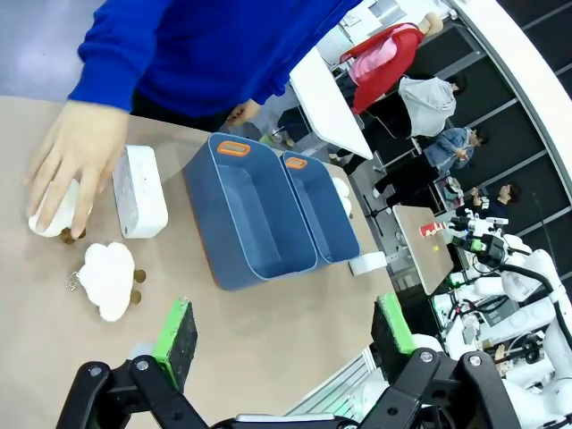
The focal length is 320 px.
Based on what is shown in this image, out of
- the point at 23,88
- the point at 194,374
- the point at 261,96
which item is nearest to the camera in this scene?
the point at 194,374

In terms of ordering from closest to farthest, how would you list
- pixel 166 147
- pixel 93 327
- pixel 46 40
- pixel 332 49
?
pixel 93 327 < pixel 166 147 < pixel 46 40 < pixel 332 49

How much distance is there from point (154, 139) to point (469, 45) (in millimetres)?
4523

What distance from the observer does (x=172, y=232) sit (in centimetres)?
51.6

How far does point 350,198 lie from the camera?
1.158 meters

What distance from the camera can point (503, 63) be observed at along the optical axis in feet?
10.331

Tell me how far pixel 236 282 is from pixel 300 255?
0.182 metres

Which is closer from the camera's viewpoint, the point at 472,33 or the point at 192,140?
the point at 192,140

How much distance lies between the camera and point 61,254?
1.173 feet

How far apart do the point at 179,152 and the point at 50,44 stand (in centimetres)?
155.1

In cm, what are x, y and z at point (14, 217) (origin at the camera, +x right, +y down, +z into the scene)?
(-35.5, -0.2, 31.9)

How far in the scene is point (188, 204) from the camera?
22.38 inches

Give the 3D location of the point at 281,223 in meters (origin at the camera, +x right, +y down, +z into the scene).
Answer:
(-0.009, 0.010, 0.683)

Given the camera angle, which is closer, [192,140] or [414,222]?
[192,140]

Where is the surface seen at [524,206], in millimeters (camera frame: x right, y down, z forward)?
(3028, -169, 3331)

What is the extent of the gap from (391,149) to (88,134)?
3871mm

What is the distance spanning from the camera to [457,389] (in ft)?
0.284

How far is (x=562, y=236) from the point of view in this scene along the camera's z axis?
118.49 inches

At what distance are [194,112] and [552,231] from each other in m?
4.310

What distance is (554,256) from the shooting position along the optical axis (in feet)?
10.124

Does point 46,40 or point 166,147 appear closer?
point 166,147

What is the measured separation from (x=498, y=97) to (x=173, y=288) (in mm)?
4435

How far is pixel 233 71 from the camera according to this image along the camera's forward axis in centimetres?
62.9
